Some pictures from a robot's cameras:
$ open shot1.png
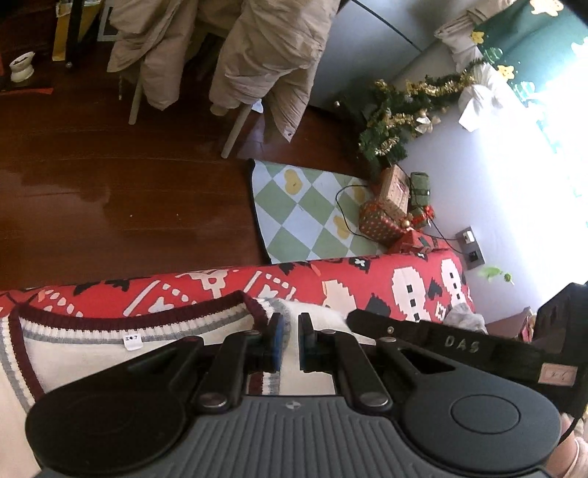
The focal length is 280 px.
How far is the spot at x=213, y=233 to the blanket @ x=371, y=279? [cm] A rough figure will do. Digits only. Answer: 59
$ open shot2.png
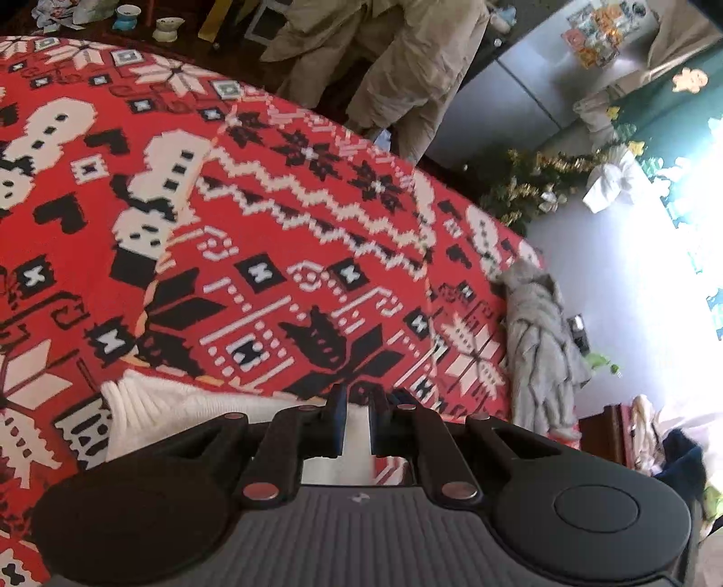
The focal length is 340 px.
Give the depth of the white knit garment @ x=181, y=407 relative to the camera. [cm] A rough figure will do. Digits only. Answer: 12
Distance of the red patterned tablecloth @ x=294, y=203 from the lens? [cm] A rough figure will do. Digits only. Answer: 26
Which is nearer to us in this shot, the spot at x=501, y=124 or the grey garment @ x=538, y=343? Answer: grey garment @ x=538, y=343
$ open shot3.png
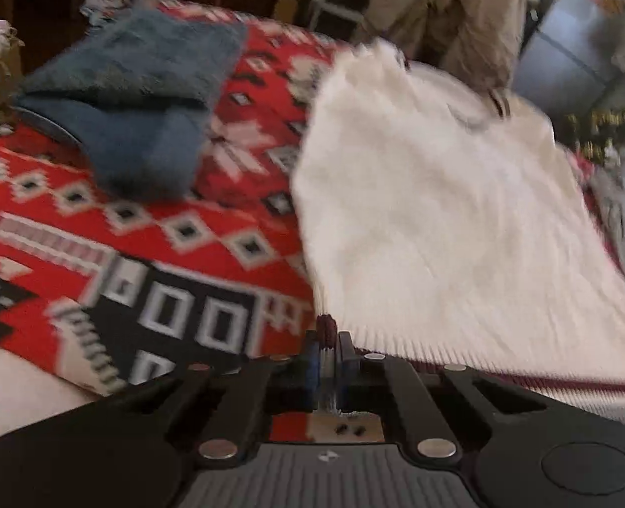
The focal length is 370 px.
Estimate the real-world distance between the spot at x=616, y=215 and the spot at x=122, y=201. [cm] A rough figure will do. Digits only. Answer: 65
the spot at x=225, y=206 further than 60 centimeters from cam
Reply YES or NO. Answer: NO
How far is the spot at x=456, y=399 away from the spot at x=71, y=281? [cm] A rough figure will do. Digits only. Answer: 21
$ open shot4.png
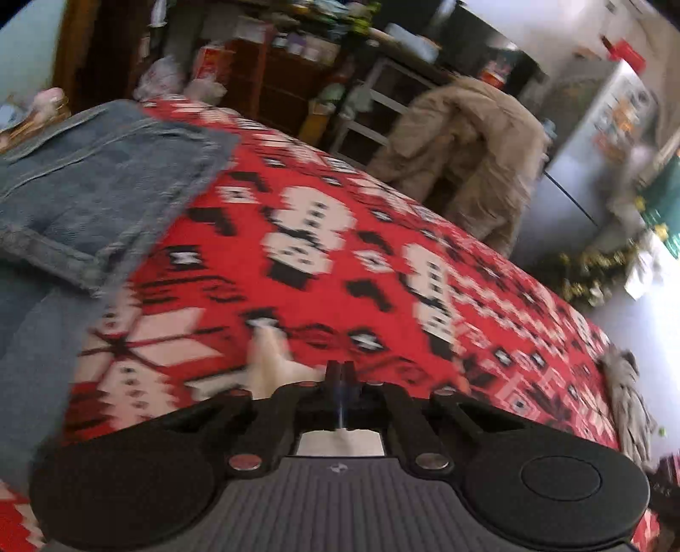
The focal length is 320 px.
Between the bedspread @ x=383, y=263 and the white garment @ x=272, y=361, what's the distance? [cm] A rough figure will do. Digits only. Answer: 16
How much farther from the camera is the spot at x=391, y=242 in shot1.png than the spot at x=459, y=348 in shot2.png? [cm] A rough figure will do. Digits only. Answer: 76
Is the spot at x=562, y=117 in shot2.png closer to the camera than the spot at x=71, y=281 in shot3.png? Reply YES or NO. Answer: NO
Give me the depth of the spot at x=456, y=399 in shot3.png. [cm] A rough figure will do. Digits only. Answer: 8
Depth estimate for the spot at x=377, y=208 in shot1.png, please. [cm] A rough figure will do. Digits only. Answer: 102
